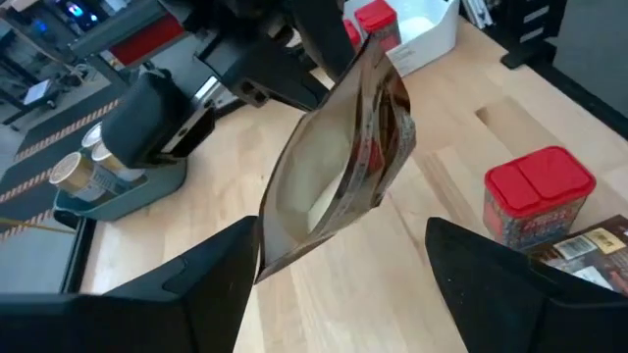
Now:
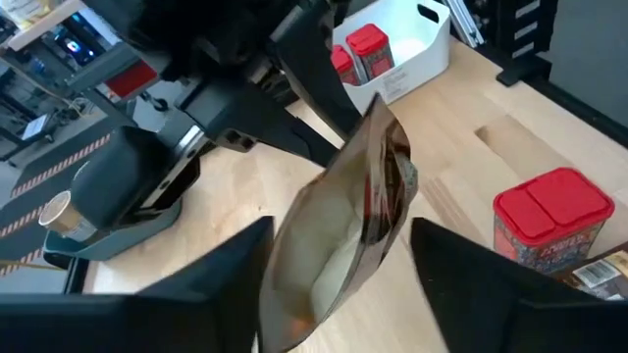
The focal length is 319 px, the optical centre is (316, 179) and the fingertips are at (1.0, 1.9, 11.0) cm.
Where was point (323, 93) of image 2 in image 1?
[333, 54]
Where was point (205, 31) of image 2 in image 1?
out of view
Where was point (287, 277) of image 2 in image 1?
[288, 202]
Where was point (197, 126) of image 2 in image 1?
[215, 76]
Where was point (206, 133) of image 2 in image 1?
[223, 83]
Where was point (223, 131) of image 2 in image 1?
[238, 81]
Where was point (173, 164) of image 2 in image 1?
[191, 112]
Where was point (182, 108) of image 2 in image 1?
[201, 58]
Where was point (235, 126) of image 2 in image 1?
[250, 76]
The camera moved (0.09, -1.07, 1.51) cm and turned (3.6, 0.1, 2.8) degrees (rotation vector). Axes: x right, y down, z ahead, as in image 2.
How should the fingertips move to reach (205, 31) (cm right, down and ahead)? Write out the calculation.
Match in image 1: out of view, so can't triangulate
Depth by eye ≈ 12.4 cm
Right of the camera = (x − centre x) × depth / focal length = (205 − 316) × 12.4 / 319 = -4.3 cm
Down from the camera = (y − centre y) × depth / focal length = (31 − 179) × 12.4 / 319 = -5.8 cm
From the fingertips = (right, down, depth) − fingertips = (-4.3, -5.8, 12.4) − (1.0, 1.9, 11.0) = (-5.3, -7.7, 1.4) cm
Between the fingers? no
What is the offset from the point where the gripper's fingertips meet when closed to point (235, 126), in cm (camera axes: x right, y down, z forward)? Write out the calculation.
Match in image 1: (250, 76)
Lens distortion: small, but the shift is too small to rely on once the turn is undone
Depth by eye ≈ 12.7 cm
Right of the camera = (x − centre x) × depth / focal length = (235 − 316) × 12.7 / 319 = -3.2 cm
Down from the camera = (y − centre y) × depth / focal length = (126 − 179) × 12.7 / 319 = -2.1 cm
From the fingertips = (right, down, depth) − fingertips = (-3.2, -2.1, 12.7) − (1.0, 1.9, 11.0) = (-4.2, -4.0, 1.7) cm
Between the fingers? no
